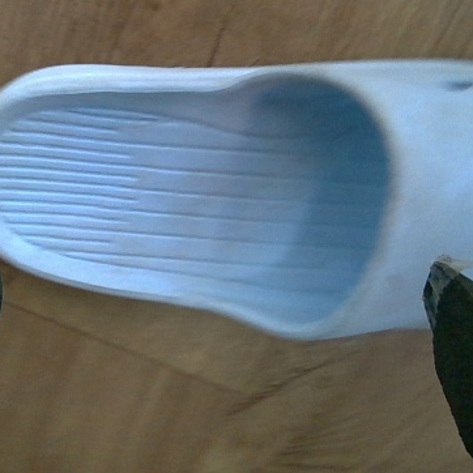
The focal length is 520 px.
> How far is the floor slide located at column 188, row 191 beyond where the jaws currently end, along the gripper axis? Reply in plain English.
Only counting the approach direction, the floor slide is forward of the fingertip plane by 8.4 cm.
